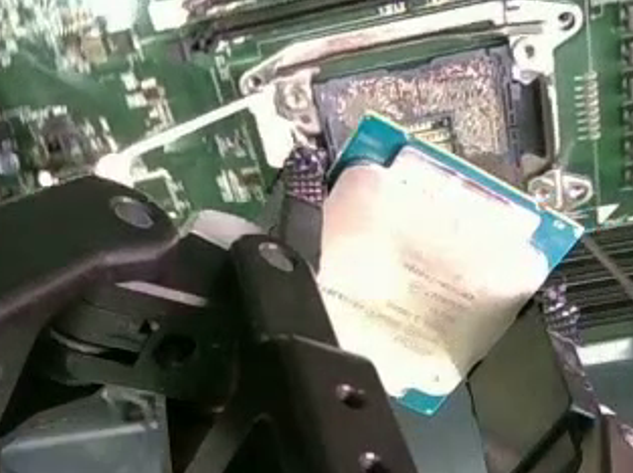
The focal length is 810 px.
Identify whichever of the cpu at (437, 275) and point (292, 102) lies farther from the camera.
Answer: Point (292, 102)
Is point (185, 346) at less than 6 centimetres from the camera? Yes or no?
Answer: No
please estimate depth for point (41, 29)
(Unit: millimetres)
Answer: 251 millimetres
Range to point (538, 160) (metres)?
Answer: 0.257 metres
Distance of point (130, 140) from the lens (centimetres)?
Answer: 26.6 centimetres
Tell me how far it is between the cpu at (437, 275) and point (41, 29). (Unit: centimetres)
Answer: 16.3 centimetres
